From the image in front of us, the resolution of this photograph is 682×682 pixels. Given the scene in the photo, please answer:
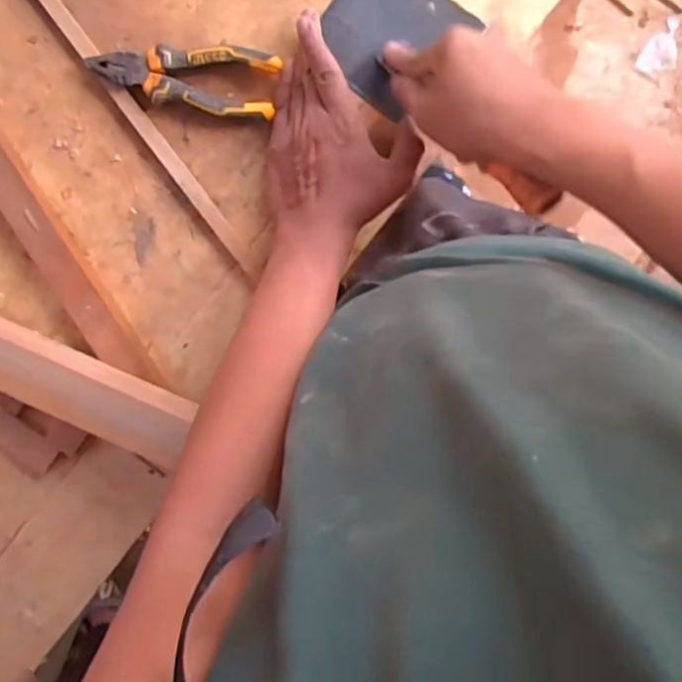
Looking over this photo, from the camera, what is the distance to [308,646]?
200 mm

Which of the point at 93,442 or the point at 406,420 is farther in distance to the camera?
the point at 93,442

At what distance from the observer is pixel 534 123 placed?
383 mm

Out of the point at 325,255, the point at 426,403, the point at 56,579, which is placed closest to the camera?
the point at 426,403

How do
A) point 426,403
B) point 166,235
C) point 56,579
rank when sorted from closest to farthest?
1. point 426,403
2. point 166,235
3. point 56,579

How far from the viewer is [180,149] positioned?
487 mm

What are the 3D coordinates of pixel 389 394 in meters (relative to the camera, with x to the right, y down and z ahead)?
(0.021, 0.024, 0.301)

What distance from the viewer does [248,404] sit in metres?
0.37

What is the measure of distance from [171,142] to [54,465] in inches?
12.00

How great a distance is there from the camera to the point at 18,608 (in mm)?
561

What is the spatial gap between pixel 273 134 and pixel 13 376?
30.4 cm

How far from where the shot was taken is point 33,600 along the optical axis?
1.845 feet

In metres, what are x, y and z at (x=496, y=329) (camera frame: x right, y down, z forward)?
(0.071, -0.007, 0.300)

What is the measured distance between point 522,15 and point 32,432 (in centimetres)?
54.5

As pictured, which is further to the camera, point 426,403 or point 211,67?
point 211,67

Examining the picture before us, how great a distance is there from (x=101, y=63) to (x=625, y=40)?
124.3 cm

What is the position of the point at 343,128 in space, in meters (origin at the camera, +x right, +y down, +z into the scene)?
(0.001, -0.160, 0.447)

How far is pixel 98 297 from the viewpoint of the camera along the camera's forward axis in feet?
1.64

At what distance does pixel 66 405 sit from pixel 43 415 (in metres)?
0.03

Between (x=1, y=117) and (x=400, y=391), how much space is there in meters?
0.42

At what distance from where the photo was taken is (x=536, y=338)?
0.29 metres

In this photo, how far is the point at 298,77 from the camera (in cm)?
46.7
